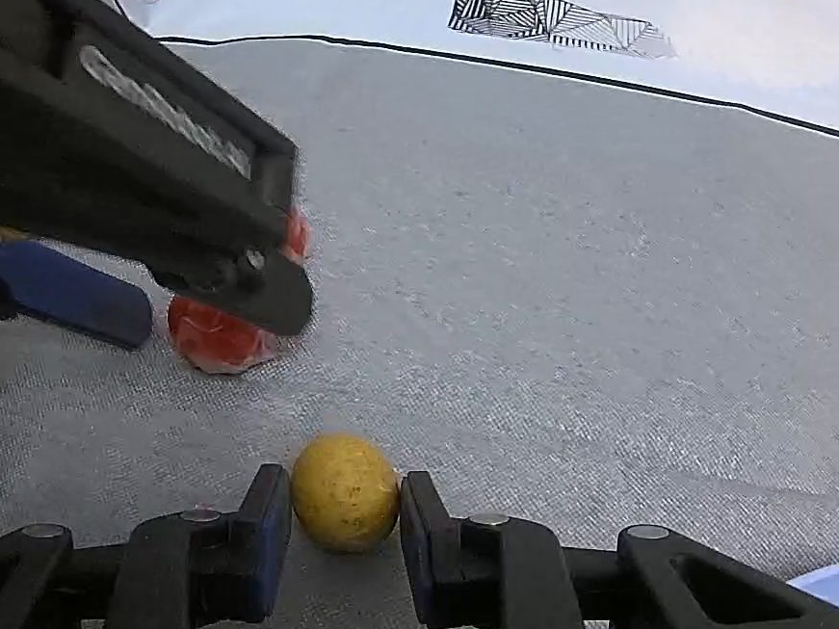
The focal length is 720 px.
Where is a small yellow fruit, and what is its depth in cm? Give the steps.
Position in the image: (340, 481)
Edges: (344, 434), (344, 551)
Apparent span = 551 - 434 = 117 px
Real span: about 2.4 cm
Depth = focal length * real span / apparent span = 720 * 2.4 / 117 = 14.8 cm
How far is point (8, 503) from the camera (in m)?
0.182
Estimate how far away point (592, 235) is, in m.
0.247
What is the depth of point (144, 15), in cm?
38.0
